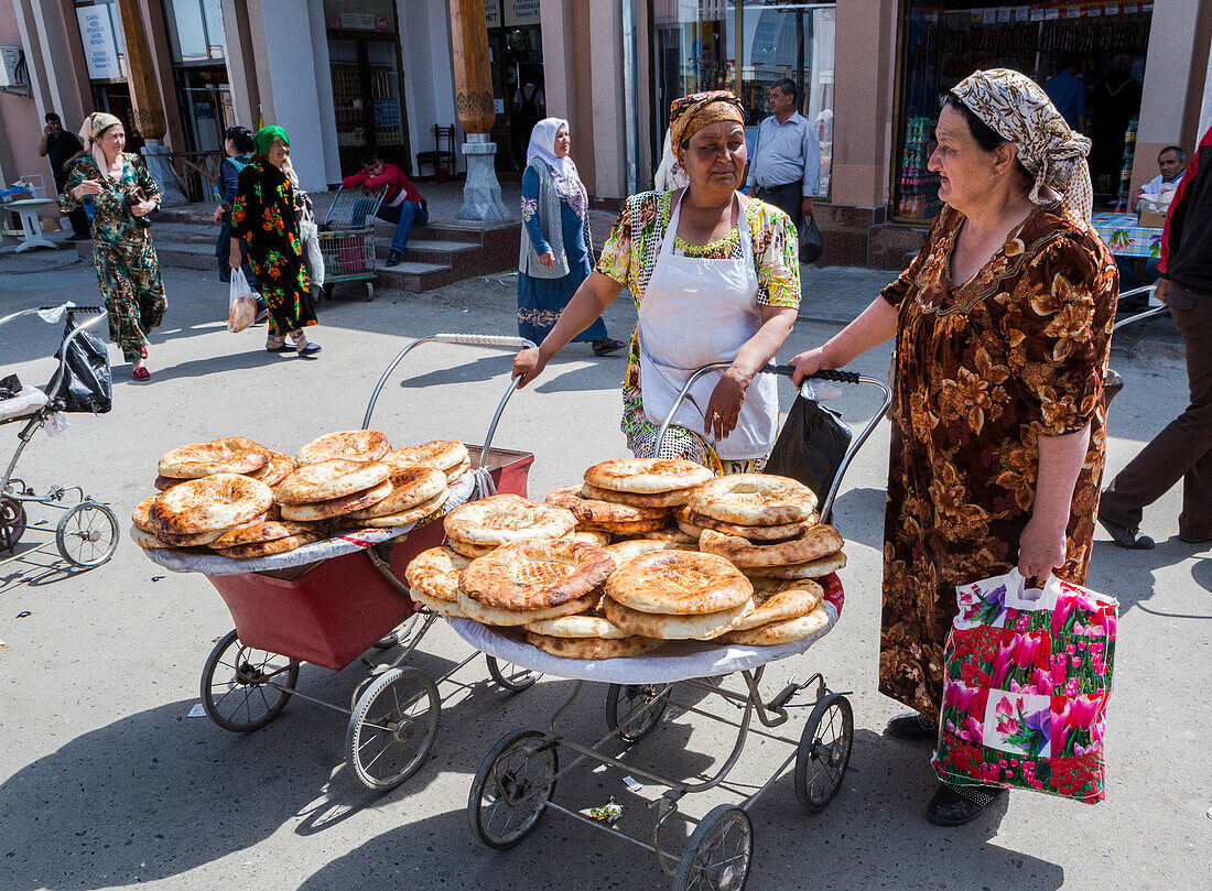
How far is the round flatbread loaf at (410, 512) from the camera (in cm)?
288.1
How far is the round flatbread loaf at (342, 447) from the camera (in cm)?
336.5
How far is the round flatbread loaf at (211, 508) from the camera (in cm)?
278.3
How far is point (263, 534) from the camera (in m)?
2.686
